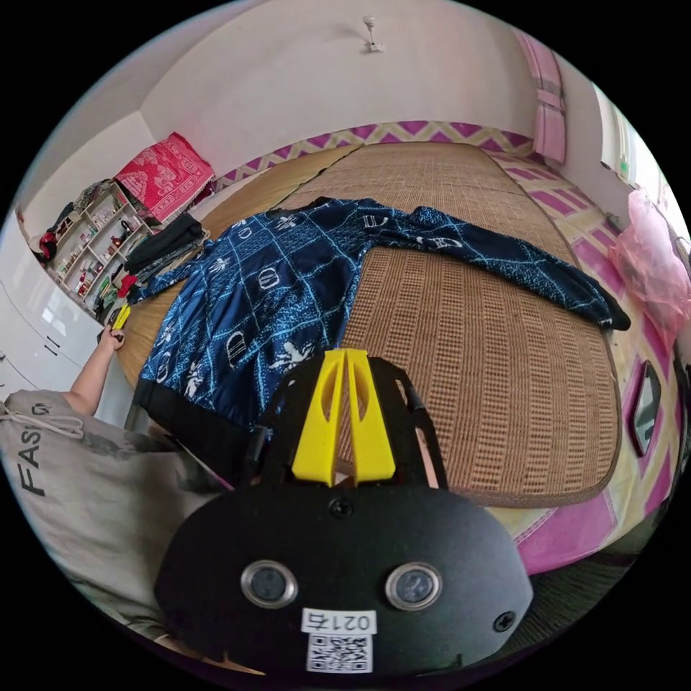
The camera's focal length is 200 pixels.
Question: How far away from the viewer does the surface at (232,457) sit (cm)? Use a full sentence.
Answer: The surface at (232,457) appears at a camera distance of 30.5 centimeters.

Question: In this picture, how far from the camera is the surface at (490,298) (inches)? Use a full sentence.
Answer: In this image, the depth of the surface at (490,298) is roughly 13.2 inches.

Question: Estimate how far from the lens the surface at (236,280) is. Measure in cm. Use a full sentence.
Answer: From where the picture was taken, the surface at (236,280) is about 54.8 centimeters away.

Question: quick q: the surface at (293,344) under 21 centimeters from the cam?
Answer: no

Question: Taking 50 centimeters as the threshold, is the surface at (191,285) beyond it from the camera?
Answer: yes

